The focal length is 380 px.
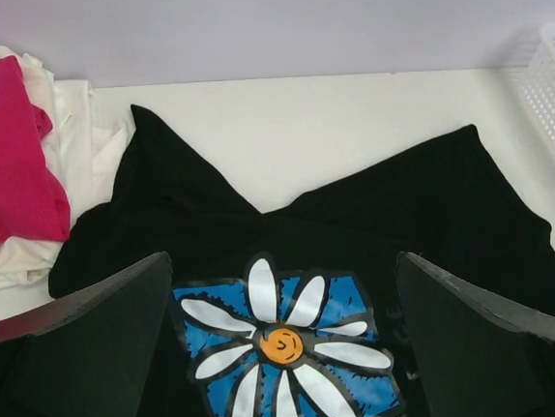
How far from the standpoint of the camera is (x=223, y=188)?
1.429ft

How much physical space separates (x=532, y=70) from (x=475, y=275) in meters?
0.373

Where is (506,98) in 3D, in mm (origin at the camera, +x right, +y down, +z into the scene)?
(390, -188, 636)

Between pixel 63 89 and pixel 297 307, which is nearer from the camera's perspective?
pixel 297 307

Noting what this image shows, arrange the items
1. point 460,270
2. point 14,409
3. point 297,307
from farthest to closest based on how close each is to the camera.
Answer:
point 460,270 > point 297,307 > point 14,409

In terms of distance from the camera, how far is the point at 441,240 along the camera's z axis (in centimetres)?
47.1

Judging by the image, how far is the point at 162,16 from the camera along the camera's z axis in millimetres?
420

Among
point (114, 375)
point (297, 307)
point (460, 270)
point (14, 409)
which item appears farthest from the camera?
point (460, 270)

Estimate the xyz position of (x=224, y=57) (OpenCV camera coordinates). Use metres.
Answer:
(-0.068, -0.194, 0.493)

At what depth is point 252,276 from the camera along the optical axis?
0.349 m

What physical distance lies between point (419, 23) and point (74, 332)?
58.3cm

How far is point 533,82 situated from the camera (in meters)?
0.600

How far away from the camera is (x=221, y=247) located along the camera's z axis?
1.222ft

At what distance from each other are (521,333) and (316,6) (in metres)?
0.474

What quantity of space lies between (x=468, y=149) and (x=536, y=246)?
6.47 inches

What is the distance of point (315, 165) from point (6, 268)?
346mm

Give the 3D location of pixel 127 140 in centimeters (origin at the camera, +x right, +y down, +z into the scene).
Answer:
(-17.5, -7.9, 44.7)

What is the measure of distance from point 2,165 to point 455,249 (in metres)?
0.487

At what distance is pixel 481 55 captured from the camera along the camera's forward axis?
2.065ft

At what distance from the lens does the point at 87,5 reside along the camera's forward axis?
1.272 ft

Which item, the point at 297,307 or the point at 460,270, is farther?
the point at 460,270

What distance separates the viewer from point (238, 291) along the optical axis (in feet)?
1.119
